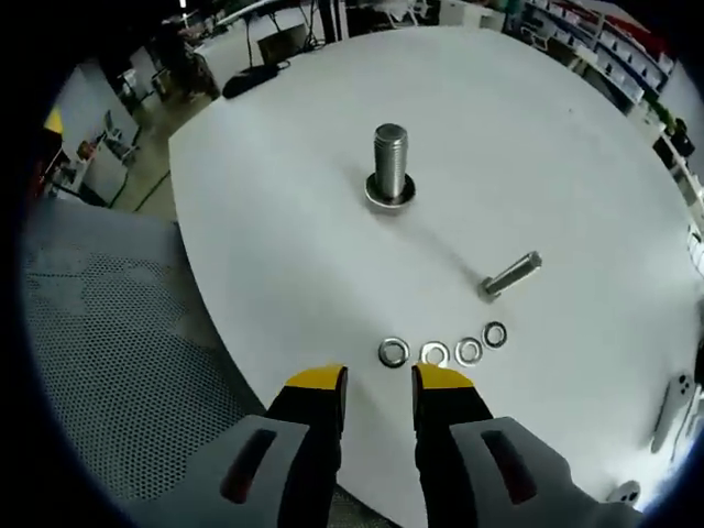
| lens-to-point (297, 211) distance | 17.8 cm |
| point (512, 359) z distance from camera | 12.9 cm |
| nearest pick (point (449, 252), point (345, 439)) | point (345, 439) |
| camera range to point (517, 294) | 14.4 cm |
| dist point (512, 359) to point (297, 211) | 19.5 cm |
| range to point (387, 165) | 12.9 cm |
